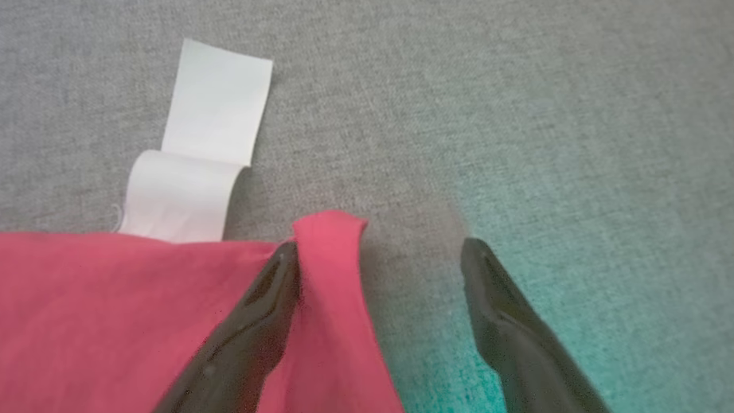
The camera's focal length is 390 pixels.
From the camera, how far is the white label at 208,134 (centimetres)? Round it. 11 cm
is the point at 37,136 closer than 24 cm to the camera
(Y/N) Y
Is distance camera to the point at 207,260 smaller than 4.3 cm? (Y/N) N
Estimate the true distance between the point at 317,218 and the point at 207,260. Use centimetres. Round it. 3 cm
